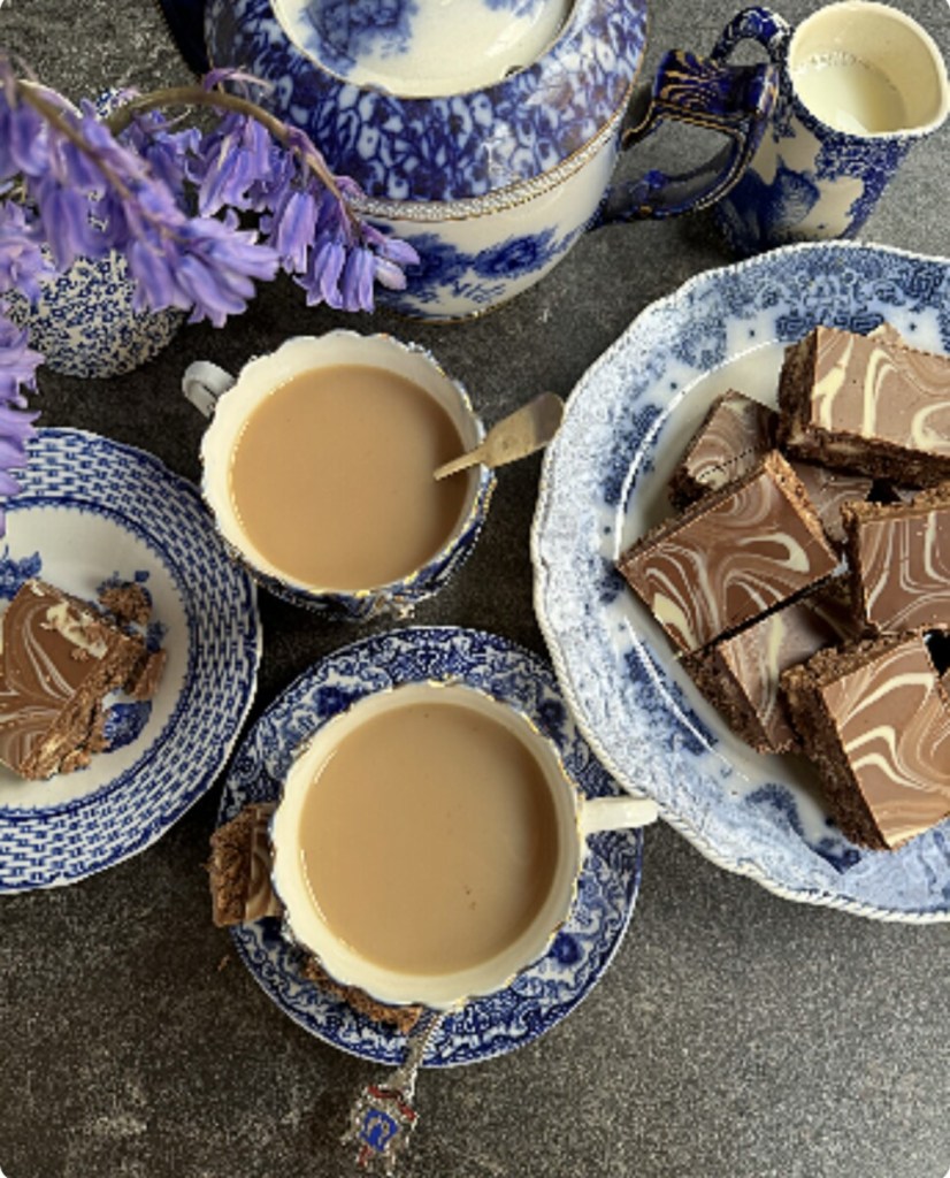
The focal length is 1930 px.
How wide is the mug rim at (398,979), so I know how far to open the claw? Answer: I'd estimate 9.4 centimetres.
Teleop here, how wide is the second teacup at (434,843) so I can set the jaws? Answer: Around 9.3 centimetres, I'd say.
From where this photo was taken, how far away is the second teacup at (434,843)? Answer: It's 55.9 centimetres away.
